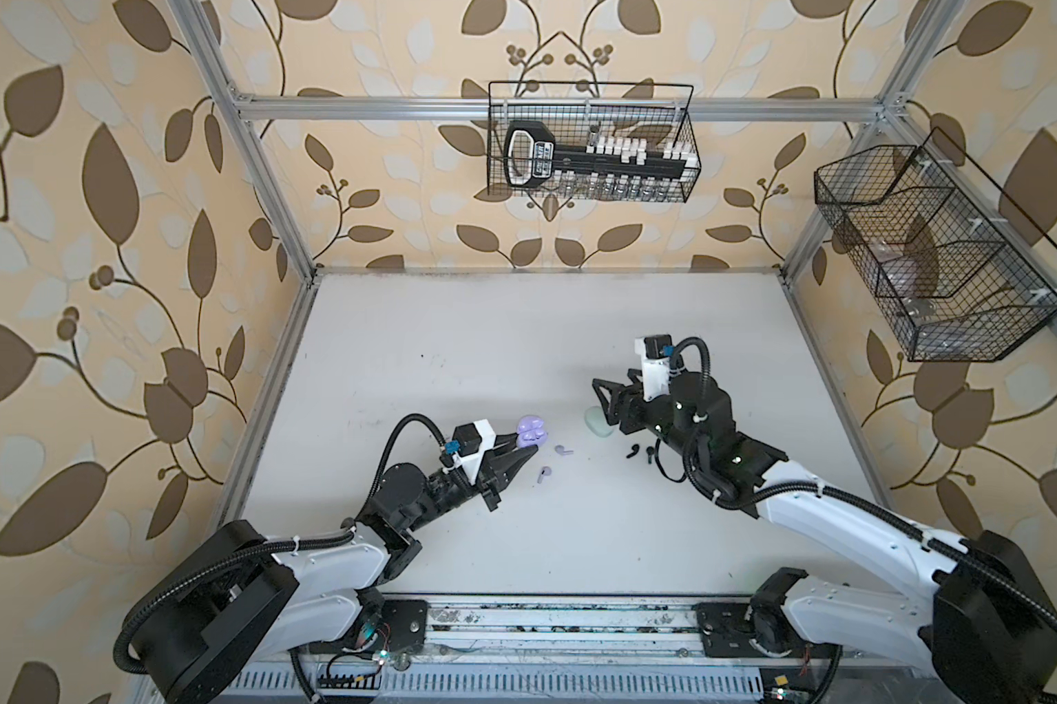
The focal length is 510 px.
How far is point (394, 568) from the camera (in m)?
0.642
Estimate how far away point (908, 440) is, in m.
0.893
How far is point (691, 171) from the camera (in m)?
0.846
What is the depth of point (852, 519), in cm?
49.5
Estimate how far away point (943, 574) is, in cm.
43.0
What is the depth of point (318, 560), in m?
0.521
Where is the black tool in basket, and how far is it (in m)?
(533, 157), 0.854 m
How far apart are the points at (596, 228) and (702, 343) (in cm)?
62.6
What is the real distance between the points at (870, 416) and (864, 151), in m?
0.508
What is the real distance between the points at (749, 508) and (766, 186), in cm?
75.9
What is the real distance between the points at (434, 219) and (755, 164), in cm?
69.0
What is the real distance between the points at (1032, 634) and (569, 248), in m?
0.959
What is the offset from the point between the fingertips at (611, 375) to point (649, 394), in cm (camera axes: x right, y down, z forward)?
3.6, 1.7, -9.6
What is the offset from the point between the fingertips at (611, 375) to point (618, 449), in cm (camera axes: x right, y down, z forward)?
3.5, 15.0, 12.8
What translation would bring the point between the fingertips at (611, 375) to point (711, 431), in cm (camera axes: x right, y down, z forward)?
7.9, 4.4, -21.1
